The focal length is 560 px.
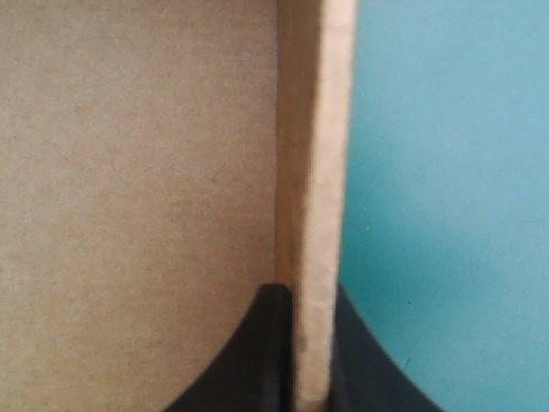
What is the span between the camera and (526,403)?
176 mm

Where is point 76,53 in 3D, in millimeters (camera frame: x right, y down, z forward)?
(-63, -49, 179)

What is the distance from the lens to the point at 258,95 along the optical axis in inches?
6.98

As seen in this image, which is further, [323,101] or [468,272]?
[468,272]

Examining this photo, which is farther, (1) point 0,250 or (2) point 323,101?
(1) point 0,250

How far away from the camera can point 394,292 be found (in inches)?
7.02

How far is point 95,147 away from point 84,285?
0.045m

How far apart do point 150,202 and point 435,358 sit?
0.104m

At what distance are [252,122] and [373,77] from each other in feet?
0.135

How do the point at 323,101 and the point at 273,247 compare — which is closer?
the point at 323,101

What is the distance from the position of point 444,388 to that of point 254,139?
99mm

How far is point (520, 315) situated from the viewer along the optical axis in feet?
0.574

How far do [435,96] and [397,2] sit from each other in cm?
3.2

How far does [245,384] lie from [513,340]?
12.4 cm

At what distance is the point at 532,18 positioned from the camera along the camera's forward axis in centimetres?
16.9

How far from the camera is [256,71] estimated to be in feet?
0.578

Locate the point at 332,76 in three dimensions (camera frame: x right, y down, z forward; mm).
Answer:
(8, -18, 78)

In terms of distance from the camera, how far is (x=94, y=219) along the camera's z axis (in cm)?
18.5

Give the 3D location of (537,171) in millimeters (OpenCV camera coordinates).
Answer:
(82, -11, 172)

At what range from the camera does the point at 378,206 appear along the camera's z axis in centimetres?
17.7

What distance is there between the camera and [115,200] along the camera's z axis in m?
0.183
